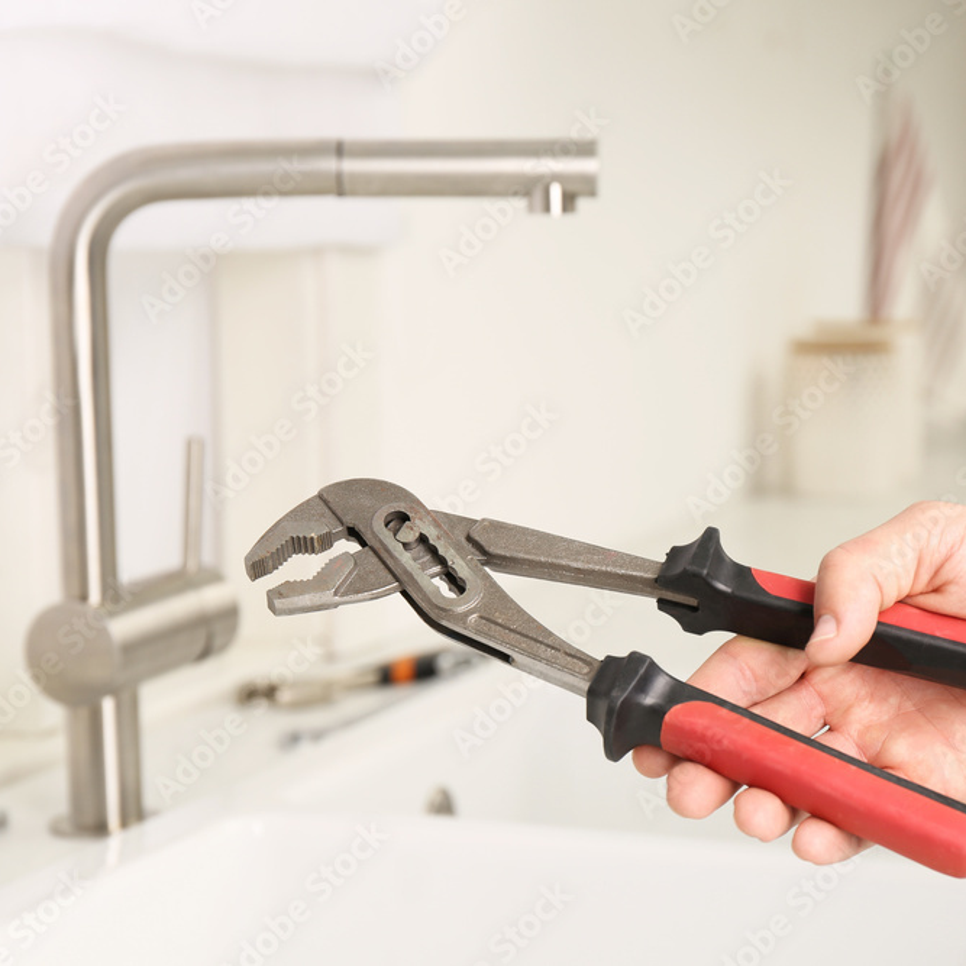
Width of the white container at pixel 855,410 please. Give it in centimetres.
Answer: 10.9
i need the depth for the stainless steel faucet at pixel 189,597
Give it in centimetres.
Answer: 89.6
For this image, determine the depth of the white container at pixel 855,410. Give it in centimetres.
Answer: 166.9
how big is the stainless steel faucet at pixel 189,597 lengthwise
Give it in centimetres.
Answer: 29.0
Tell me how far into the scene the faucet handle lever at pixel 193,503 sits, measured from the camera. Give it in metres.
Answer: 0.906
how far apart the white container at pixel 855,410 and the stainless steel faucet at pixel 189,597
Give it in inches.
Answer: 33.9
